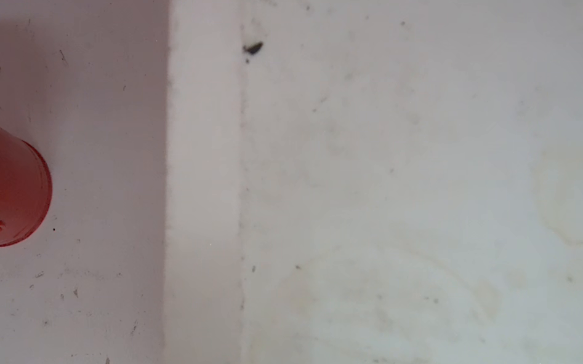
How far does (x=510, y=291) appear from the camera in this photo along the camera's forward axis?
0.12 metres

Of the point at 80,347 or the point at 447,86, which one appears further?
the point at 80,347

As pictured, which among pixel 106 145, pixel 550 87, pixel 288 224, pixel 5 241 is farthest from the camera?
pixel 106 145

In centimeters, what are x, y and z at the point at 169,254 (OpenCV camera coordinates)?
(-2.0, 1.1, 6.6)

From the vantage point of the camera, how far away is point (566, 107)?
0.13 metres

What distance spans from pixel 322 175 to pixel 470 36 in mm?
52

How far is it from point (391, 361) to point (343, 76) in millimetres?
69

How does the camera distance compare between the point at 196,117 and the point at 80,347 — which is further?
the point at 80,347

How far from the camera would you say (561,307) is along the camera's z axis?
0.12 metres

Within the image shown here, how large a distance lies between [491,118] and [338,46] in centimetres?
4.3

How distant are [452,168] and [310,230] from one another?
1.55 inches

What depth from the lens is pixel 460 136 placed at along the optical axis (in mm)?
121

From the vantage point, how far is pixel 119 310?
1.040ft

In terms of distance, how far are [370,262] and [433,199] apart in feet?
0.07

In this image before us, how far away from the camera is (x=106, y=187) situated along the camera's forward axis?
0.33 metres

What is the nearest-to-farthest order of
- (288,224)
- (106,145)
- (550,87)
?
1. (288,224)
2. (550,87)
3. (106,145)

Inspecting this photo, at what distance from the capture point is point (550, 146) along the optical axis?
12.5cm

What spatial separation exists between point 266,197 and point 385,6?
57mm

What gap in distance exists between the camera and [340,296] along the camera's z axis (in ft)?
0.35

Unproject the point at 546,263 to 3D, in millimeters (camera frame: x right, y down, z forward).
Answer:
(61, 20, 120)

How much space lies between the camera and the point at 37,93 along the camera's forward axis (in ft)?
1.11

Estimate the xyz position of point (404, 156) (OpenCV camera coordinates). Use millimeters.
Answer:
(27, -5, 117)

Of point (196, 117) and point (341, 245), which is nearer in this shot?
point (196, 117)
